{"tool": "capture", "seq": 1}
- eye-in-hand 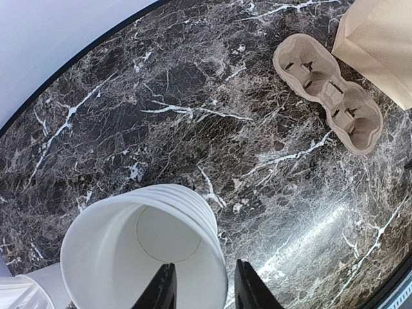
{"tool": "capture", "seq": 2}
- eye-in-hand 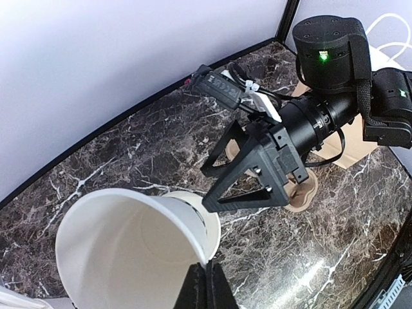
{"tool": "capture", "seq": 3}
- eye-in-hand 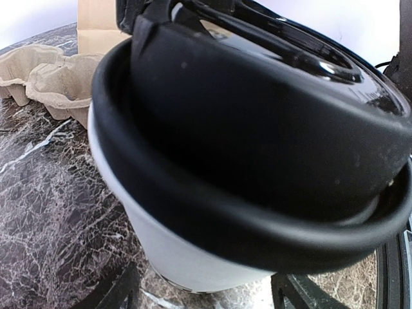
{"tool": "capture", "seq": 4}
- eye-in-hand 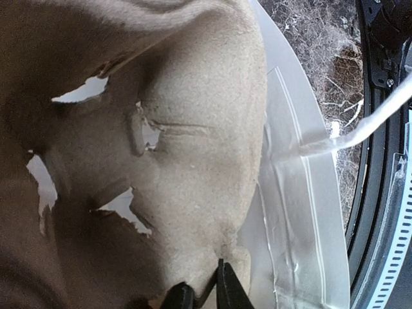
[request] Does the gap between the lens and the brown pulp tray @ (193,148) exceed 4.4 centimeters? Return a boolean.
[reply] True
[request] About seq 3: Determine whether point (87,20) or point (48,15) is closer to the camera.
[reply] Point (87,20).
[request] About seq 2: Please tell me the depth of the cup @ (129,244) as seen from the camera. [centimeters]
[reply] Roughly 15.5 centimeters.
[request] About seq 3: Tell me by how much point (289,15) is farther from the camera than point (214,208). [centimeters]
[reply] Roughly 38.8 centimeters.
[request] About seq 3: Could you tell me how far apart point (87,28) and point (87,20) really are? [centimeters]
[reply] Roughly 1.2 centimeters.
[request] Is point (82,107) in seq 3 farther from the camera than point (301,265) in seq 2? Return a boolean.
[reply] False
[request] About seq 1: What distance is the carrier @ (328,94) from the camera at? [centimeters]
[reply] Roughly 28.3 centimeters.
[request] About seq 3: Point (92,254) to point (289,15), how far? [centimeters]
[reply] Roughly 57.6 centimeters.
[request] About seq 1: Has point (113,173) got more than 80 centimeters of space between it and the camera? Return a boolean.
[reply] False
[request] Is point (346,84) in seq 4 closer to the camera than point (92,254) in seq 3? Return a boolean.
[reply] False
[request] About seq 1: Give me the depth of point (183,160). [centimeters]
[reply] Roughly 32.3 centimeters.
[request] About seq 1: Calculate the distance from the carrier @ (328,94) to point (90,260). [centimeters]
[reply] Roughly 34.6 centimeters.
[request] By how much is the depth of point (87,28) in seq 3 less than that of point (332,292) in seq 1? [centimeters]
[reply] 4.6 centimeters.
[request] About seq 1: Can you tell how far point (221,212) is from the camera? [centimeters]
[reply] Roughly 31.5 centimeters.
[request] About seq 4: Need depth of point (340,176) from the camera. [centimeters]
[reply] Roughly 26.3 centimeters.
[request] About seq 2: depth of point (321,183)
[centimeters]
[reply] Roughly 46.9 centimeters.
